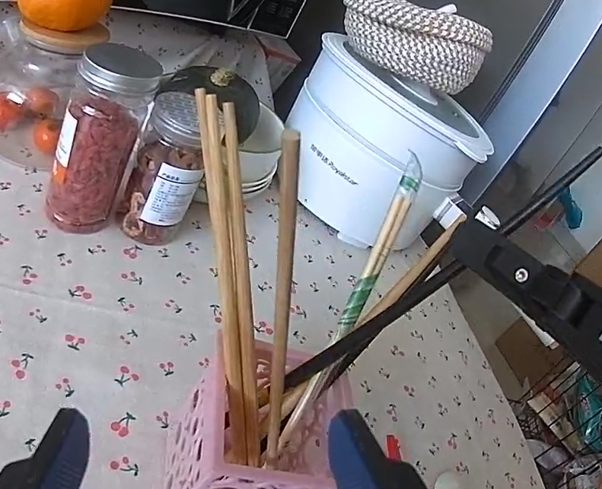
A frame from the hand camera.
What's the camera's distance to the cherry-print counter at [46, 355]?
About 26 cm

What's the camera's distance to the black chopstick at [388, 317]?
About 24 cm

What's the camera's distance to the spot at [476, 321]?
About 125 cm

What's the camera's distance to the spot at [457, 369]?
About 48 cm

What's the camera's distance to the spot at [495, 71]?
About 62 cm

